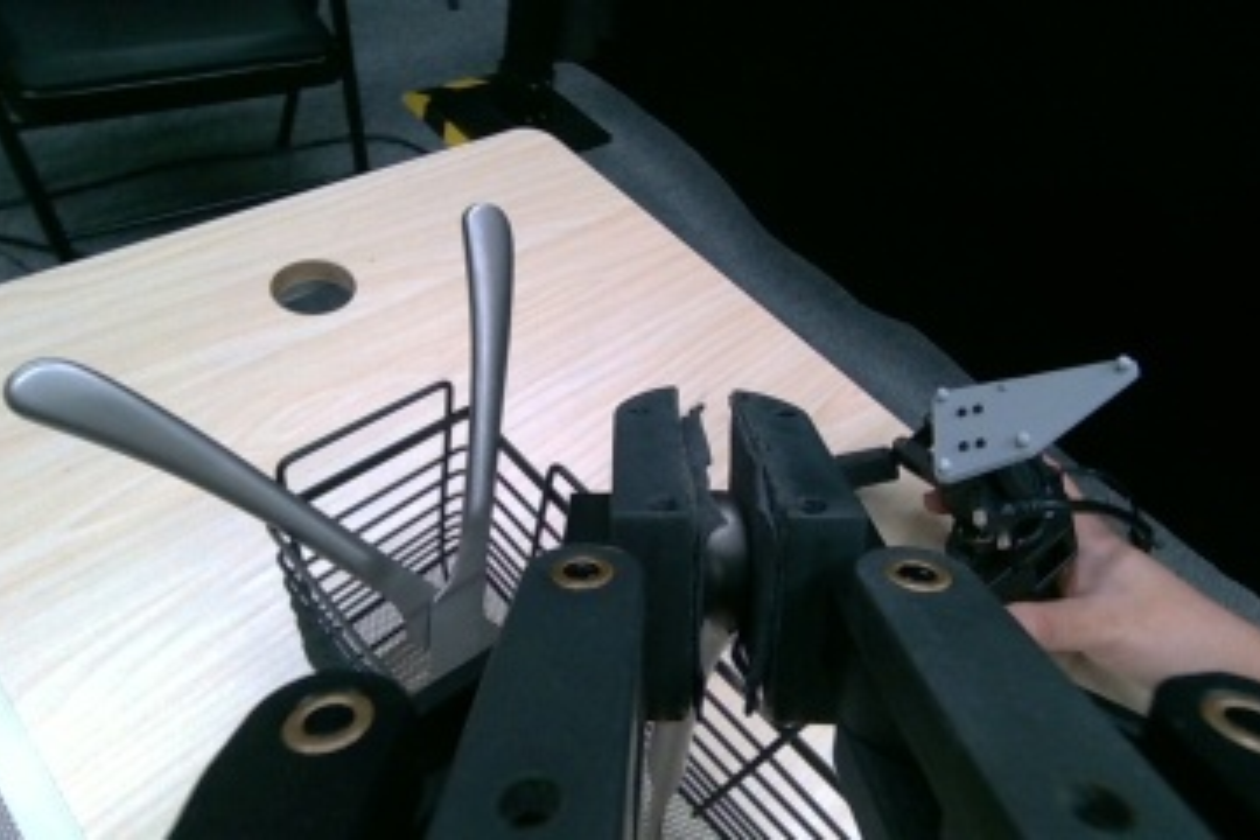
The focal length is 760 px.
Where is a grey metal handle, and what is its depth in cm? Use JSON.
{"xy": [64, 393], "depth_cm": 18.9}
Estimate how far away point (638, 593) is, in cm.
6.9
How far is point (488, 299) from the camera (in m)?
0.253
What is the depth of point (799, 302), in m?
1.398
